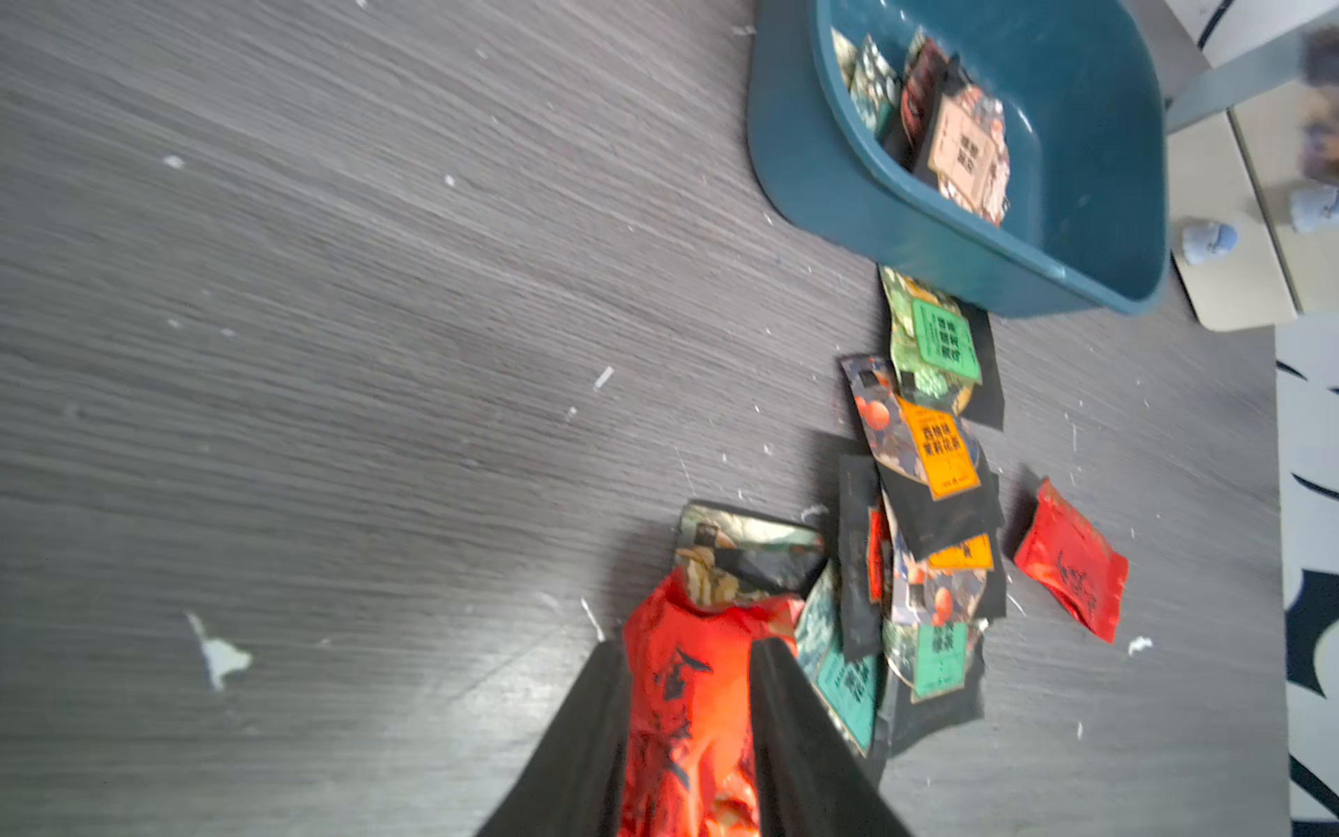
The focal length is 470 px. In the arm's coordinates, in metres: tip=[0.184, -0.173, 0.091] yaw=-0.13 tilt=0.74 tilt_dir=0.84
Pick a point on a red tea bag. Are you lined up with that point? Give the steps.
Red tea bag: pixel (674, 711)
Where the gripper would land if it went straight down: (574, 585)
Gap right in the picture ~ 0.020 m
Gap up in the picture ~ -0.027 m
Picture right, in the arm's axes = (cos(yaw), sin(yaw)) = (cos(-0.13), sin(-0.13)) = (0.992, -0.130)
Picture up, in the arm's axes = (-sin(yaw), cos(yaw)) = (0.130, 0.992)
Move = gap right * picture right + gap up * picture up = 0.020 * (0.992, -0.130) + (-0.027) * (0.130, 0.992) = (0.016, -0.029) m
Goal = tip + move = (0.184, -0.173) + (0.016, -0.029) = (0.200, -0.202) m
Length of the move = sqrt(0.016**2 + (-0.029)**2) = 0.033 m
Lined up (within 0.02 m)? 0.033 >= 0.02, so no
